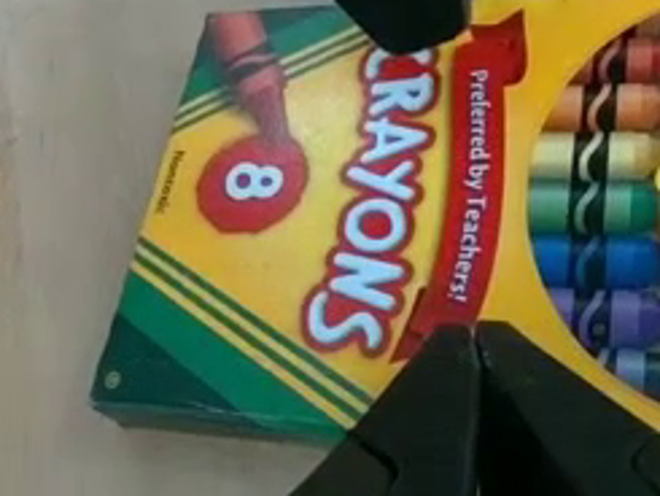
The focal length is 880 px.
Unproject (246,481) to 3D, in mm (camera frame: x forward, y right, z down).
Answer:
(115, -10, 30)

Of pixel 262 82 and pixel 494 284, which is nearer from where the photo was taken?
pixel 494 284

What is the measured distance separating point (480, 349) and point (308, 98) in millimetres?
48

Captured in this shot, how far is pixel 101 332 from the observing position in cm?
13.3

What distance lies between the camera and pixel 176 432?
0.396 ft

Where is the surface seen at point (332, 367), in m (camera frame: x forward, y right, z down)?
(0.108, 0.001, 0.015)

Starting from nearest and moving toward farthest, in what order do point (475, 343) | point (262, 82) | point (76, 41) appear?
point (475, 343) → point (262, 82) → point (76, 41)

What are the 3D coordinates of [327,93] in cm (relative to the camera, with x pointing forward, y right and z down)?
(12.7, 0.0, -2.2)

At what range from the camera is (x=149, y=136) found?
146 millimetres

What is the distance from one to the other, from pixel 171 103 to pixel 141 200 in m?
0.02

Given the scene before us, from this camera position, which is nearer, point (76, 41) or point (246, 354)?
point (246, 354)

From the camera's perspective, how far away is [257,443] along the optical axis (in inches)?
4.59

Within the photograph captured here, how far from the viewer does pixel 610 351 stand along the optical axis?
0.10m

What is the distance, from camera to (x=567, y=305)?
10.1 centimetres

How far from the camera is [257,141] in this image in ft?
0.42

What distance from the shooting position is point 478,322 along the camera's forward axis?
105mm

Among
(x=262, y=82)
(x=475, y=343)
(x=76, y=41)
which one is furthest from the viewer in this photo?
(x=76, y=41)

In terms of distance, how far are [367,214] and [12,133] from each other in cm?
7.3

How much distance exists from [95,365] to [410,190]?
53 millimetres

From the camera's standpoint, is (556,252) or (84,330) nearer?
(556,252)

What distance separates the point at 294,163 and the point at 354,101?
0.040 feet

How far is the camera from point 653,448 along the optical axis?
0.238ft

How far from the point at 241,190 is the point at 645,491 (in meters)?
0.07
